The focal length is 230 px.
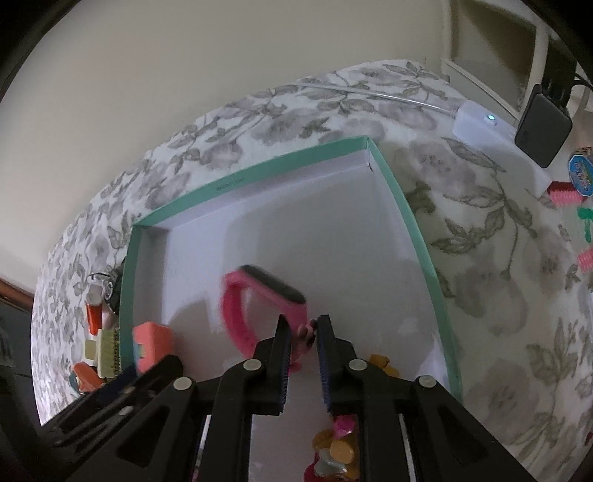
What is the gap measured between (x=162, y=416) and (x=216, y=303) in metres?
0.114

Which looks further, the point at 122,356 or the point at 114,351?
the point at 114,351

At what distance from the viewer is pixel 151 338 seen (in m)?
0.127

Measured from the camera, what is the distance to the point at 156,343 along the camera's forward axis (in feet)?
0.423

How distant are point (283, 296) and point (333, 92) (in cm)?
26.2

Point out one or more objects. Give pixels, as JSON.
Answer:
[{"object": "pink watch band", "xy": [259, 307]}]

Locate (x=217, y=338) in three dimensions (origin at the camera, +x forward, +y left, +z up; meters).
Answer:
(0.150, 0.060, -0.056)

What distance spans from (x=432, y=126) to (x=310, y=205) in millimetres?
158

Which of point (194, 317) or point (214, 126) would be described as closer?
point (194, 317)

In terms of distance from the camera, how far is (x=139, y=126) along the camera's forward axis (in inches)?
10.55

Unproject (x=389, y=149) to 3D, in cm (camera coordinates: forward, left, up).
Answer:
(17.4, -7.9, 9.9)

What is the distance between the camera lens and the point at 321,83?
24.3 cm

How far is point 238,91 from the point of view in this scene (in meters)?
0.273

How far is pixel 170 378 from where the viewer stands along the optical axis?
11.5cm

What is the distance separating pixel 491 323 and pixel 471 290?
0.093 feet

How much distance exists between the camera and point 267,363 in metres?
0.082

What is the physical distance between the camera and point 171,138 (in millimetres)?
292

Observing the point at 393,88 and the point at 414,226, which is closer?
the point at 414,226
